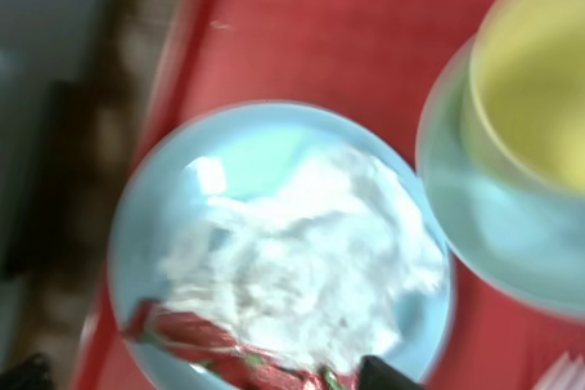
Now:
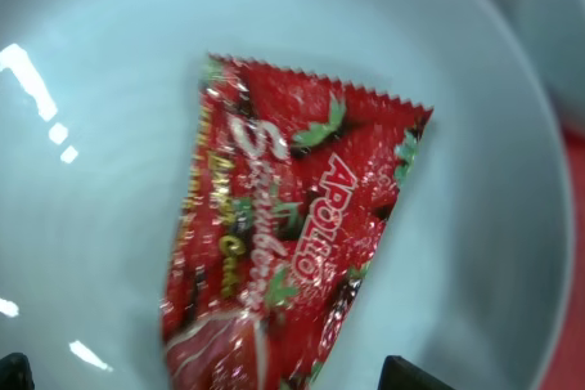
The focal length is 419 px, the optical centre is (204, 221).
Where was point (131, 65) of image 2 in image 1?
[257, 177]
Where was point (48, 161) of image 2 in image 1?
[209, 212]
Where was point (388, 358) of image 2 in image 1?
on the gripper
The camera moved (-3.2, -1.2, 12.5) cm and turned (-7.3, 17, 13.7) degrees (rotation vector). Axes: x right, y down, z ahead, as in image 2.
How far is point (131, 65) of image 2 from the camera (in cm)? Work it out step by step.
Same point in image 1: (257, 177)
Lens distortion: small
With the camera's turn undone = (257, 177) rotated by (7.3, -17, -13.7) degrees = (113, 125)
Parallax in y = 125 - 65 = 60 px
Pixels from centre = 125 - 221 = -96 px
Depth = (focal length × move down - pixels from centre × move ahead) / parallax = (419 × (-1.2) - (-96) × 12.5) / 60 = (-502.8 - (-1200)) / 60 = 697.2 / 60 = 11.6 cm
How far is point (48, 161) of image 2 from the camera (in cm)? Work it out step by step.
Same point in image 1: (209, 212)
Lens distortion: small
With the camera's turn undone = (209, 212) rotated by (7.3, -17, -13.7) degrees = (73, 171)
Parallax in x = 73 - 48 = 25 px
Pixels from centre = 73 - 204 = -131 px
Depth = (focal length × move right - pixels from centre × move ahead) / parallax = (419 × (-3.2) - (-131) × 12.5) / 25 = (-1340.8 - (-1637.5)) / 25 = 296.7 / 25 = 11.9 cm
